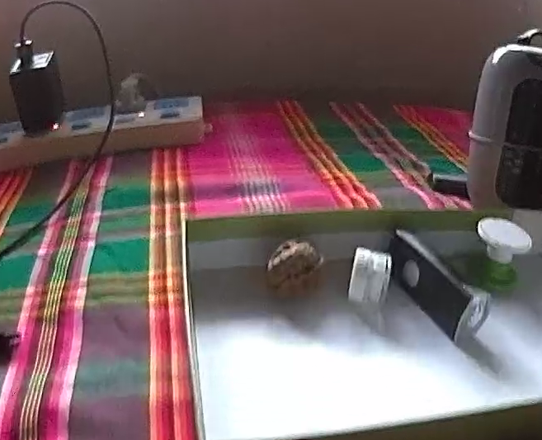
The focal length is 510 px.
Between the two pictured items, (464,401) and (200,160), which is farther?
(200,160)

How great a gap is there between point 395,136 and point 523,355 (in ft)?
1.031

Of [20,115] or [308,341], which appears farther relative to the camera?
[20,115]

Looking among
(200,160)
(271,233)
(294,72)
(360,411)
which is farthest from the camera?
(294,72)

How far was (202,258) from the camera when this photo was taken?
279 mm

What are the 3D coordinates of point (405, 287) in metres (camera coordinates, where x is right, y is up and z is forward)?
(0.074, -0.036, 0.272)

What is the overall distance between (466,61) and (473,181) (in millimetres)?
364

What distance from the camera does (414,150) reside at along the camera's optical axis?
475mm

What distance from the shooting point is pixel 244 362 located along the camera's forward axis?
0.225 meters

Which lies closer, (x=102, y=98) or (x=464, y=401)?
(x=464, y=401)

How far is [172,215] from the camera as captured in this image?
0.343 m

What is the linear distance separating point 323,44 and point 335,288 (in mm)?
423

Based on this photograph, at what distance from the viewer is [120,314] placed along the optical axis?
0.254m

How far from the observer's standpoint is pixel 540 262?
312 mm

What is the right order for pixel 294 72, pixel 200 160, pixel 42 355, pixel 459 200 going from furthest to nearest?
pixel 294 72
pixel 200 160
pixel 459 200
pixel 42 355

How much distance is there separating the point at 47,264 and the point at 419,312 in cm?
22.2

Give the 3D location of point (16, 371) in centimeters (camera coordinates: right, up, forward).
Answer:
(-12.6, -6.6, 22.0)

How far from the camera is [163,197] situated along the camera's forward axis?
0.365 m

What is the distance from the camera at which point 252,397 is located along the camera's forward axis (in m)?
0.207

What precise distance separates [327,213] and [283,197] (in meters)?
0.091

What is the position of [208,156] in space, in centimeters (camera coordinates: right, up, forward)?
(-5.3, 5.6, 43.5)

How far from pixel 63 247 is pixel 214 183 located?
12.2 cm

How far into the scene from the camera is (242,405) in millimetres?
203
